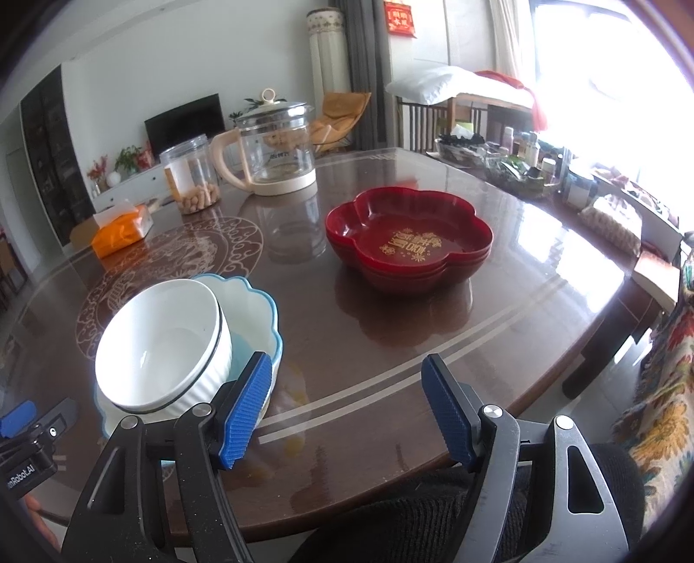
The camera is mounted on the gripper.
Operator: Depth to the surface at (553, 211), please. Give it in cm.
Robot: 52.2
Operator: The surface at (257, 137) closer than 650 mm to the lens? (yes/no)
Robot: yes
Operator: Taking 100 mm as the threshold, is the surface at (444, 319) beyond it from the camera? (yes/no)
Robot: yes
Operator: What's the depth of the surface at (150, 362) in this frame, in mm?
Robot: 172
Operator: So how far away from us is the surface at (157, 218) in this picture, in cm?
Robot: 52.9
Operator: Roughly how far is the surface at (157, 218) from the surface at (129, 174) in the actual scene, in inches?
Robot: 102.9
